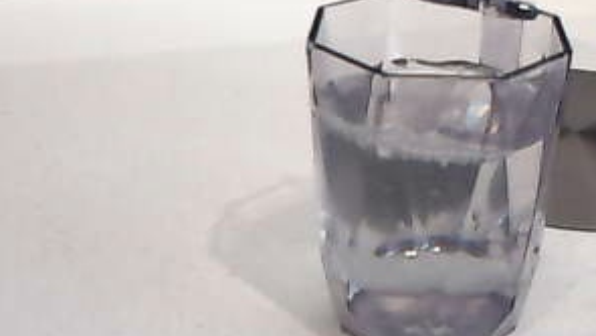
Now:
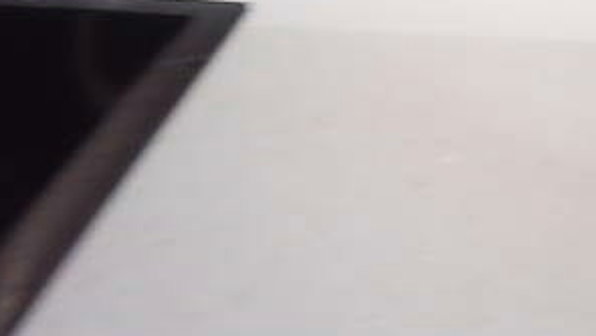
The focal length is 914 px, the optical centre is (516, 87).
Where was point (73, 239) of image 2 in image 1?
out of view
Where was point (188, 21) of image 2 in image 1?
out of view
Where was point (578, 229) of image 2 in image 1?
[3, 263]
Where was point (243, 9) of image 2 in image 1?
out of view
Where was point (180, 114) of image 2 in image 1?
out of view
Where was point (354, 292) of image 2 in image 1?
out of view
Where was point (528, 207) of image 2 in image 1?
out of view
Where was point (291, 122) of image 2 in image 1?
out of view
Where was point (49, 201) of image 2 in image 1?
out of view
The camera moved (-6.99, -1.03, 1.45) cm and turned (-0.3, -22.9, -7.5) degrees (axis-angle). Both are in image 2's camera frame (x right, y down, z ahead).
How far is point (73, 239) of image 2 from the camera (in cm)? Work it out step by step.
Same point in image 1: out of view, so can't triangulate
Depth: about 32.6 cm
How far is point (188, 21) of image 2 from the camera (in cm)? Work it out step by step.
Same point in image 1: out of view, so can't triangulate
Depth: about 51.5 cm
